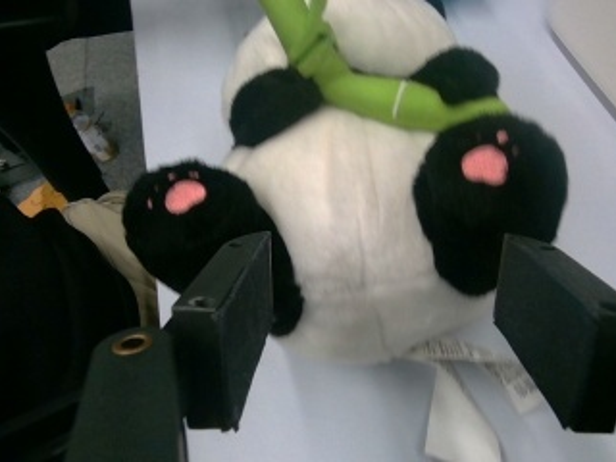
[INFO] the white tag at pixel (457,384) distance to camera: 205 mm
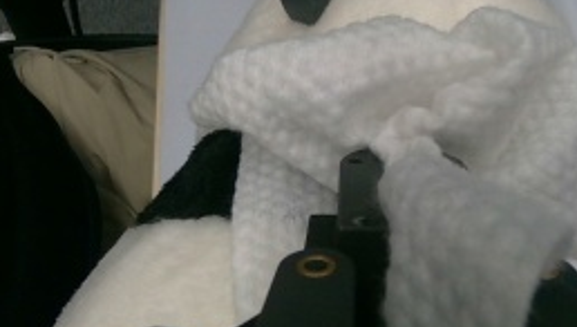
[INFO] the white textured wipe at pixel (412,97) distance to camera: 105 mm
